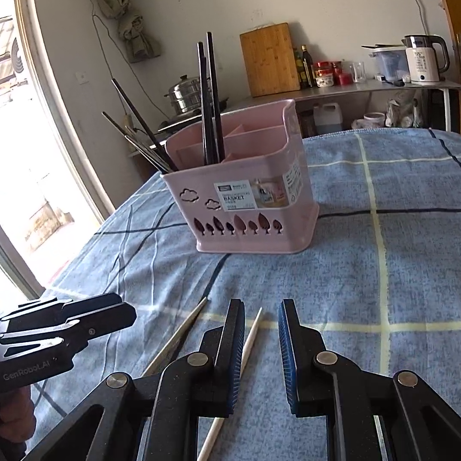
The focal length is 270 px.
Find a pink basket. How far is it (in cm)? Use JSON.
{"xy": [252, 202], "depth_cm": 25.5}
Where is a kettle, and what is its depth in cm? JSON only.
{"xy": [422, 57], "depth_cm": 74.3}
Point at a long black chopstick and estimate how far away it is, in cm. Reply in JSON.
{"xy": [219, 134], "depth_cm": 22.9}
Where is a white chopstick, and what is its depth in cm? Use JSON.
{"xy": [202, 458], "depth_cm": 13.0}
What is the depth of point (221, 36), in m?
1.27
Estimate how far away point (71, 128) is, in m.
1.04
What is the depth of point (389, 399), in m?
0.06
